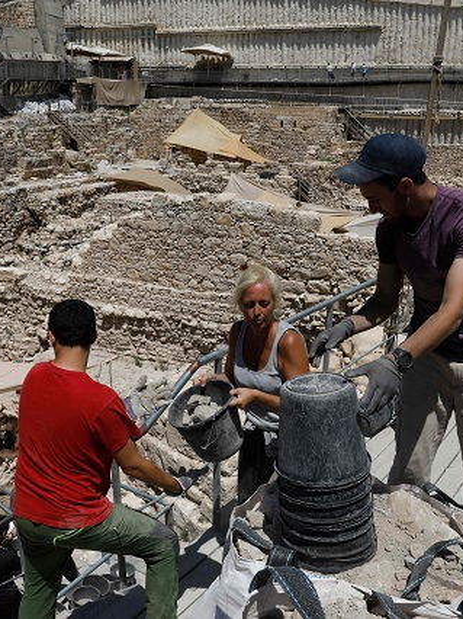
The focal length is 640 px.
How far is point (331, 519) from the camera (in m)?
2.518
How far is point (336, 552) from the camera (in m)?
2.557
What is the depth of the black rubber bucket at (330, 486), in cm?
249.0
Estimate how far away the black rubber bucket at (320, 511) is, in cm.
250.2
